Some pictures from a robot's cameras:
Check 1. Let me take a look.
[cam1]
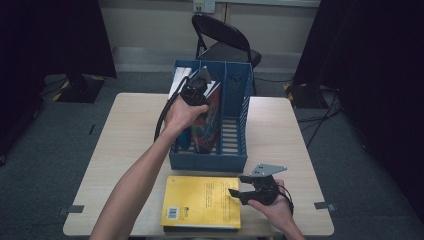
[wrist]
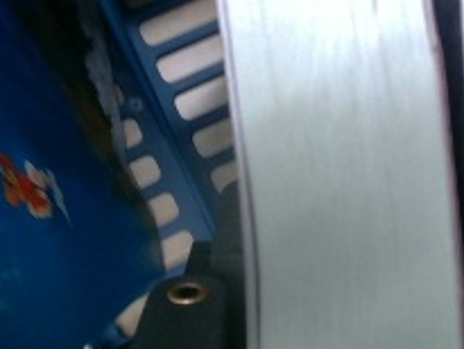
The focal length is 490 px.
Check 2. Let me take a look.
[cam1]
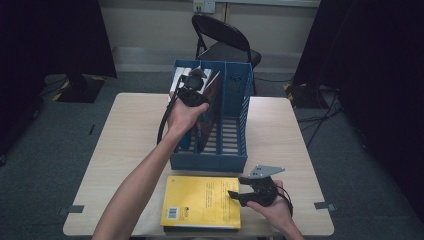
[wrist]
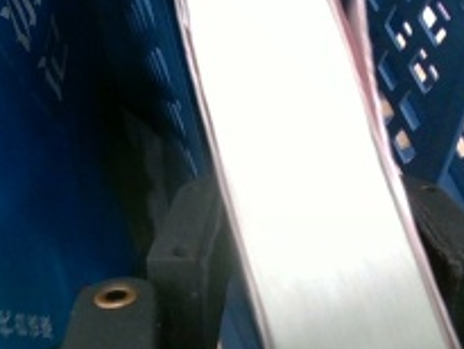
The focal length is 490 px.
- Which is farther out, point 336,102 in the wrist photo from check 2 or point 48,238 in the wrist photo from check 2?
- point 48,238 in the wrist photo from check 2
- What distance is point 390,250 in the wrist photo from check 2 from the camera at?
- around 71 millimetres
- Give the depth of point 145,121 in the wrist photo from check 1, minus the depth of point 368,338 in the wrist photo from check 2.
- 215 millimetres
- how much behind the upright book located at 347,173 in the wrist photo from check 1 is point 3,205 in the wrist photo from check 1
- around 62 millimetres
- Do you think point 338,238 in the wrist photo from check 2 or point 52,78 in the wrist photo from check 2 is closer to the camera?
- point 338,238 in the wrist photo from check 2
